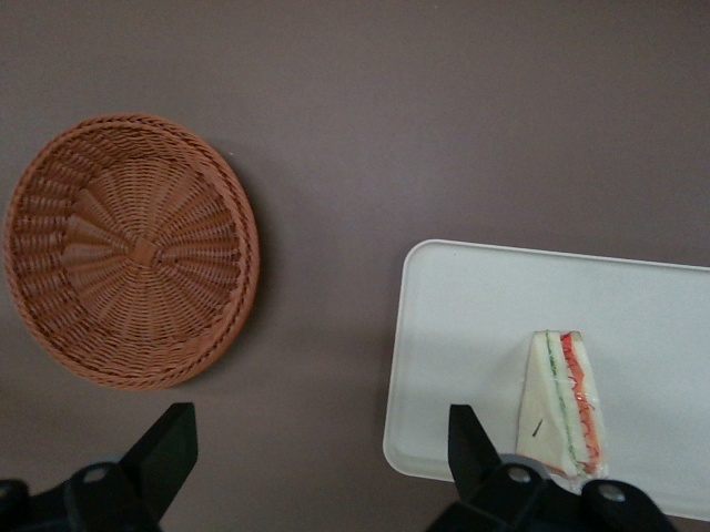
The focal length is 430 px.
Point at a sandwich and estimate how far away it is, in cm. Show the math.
Pixel: (563, 403)
Edges: (560, 331), (560, 477)
Apparent span = 477 - 331 = 146 px
Physical span ≈ 14.6 cm
Distance = focal length × physical span / apparent span = 430 × 14.6 / 146 = 43.0 cm
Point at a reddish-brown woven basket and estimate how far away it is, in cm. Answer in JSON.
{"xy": [132, 249], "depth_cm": 49.2}
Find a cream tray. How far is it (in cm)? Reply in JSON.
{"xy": [476, 334], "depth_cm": 46.9}
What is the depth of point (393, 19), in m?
0.460
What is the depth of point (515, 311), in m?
0.463
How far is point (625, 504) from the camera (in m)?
0.091
